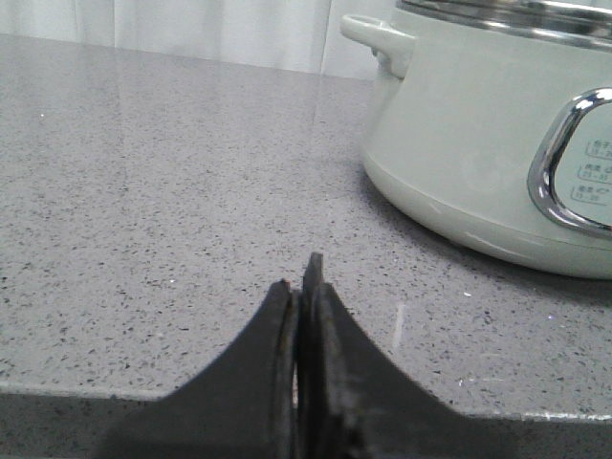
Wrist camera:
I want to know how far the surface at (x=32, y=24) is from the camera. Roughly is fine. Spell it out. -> seventy-one centimetres
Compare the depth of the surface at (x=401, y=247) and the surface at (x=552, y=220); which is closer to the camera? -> the surface at (x=552, y=220)
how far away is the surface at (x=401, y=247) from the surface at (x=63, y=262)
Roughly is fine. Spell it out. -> nineteen centimetres
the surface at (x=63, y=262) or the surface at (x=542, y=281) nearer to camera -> the surface at (x=63, y=262)
